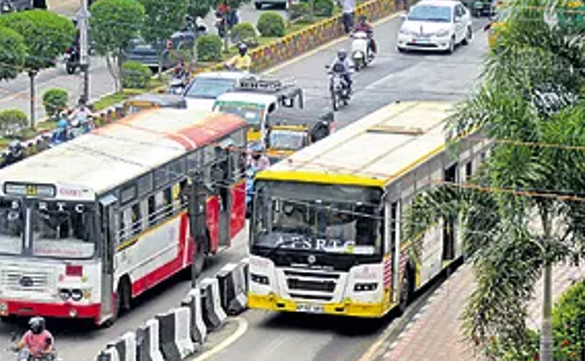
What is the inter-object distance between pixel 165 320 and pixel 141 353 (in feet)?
3.68

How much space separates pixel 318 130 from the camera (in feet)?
168

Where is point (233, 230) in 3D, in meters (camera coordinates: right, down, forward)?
(-1.09, 0.92, 44.23)

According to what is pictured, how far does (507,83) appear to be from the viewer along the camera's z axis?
28.9 metres

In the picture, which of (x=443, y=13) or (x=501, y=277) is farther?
(x=443, y=13)

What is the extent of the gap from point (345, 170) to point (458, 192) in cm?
964

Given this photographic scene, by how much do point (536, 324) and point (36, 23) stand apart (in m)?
23.9

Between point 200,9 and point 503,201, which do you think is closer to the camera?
point 503,201

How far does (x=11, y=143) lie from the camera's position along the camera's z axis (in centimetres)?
5411

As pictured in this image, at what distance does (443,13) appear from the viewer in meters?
68.7

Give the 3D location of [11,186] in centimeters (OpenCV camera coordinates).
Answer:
(-433, 9, 3646)

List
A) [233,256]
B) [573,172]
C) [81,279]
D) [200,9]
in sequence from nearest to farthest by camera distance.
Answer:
[573,172]
[81,279]
[233,256]
[200,9]

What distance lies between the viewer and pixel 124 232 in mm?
37649

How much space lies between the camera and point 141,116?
140 ft

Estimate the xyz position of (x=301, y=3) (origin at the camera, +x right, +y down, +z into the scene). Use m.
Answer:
(0.29, -5.56, 74.64)

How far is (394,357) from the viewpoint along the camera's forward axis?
36488mm

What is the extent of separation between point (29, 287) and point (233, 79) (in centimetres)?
1827

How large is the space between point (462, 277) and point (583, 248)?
48.8 ft

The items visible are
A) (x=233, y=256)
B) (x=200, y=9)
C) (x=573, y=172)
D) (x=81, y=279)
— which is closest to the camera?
(x=573, y=172)

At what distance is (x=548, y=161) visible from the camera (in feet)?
89.9

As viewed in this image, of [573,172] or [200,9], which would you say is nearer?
[573,172]

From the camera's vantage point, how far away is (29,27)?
190ft

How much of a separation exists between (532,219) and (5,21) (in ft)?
105
